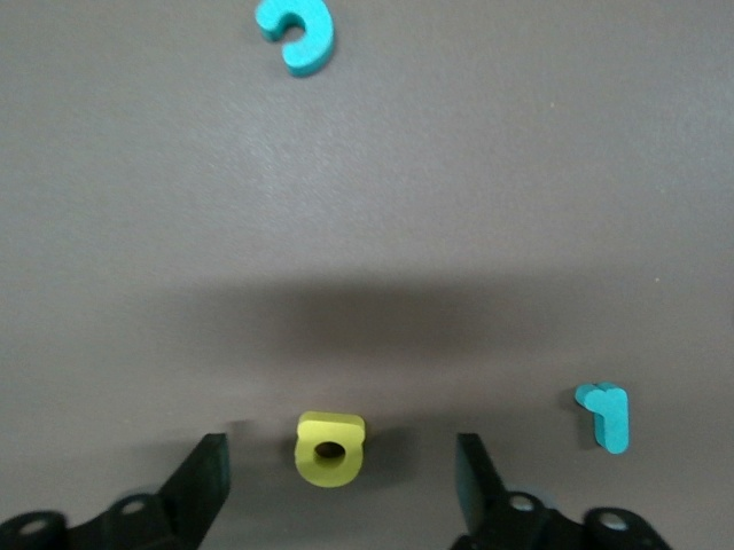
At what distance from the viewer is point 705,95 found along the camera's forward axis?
0.527ft

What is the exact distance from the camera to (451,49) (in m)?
0.15

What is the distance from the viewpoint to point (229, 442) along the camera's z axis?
165 millimetres

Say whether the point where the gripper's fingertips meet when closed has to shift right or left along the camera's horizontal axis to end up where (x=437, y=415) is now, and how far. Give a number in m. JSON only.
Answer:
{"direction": "right", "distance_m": 0.036}

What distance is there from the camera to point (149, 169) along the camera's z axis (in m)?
0.15

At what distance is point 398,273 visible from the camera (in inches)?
6.37

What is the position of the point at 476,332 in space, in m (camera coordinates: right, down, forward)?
(0.039, 0.020, 0.166)

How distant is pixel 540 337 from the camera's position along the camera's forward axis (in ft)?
0.55

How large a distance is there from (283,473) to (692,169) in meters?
0.19

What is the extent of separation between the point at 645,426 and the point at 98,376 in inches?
8.20

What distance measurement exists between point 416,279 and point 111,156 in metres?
0.12

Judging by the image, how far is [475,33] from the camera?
155mm

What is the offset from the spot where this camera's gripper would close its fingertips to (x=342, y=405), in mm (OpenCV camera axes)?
(0, -16, 2)

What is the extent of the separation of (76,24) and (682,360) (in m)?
0.25

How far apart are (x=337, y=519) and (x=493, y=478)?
77mm

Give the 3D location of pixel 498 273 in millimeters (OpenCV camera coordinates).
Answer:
(47, -2, 164)

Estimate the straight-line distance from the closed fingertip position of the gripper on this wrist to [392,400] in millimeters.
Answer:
25

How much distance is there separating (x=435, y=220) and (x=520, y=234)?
3.2 centimetres

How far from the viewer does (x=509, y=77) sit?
0.16 metres

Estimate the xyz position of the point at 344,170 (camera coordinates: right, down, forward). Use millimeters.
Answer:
(-9, -39, 157)

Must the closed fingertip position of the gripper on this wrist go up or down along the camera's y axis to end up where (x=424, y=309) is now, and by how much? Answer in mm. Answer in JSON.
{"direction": "up", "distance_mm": 51}

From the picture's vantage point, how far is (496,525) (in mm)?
99
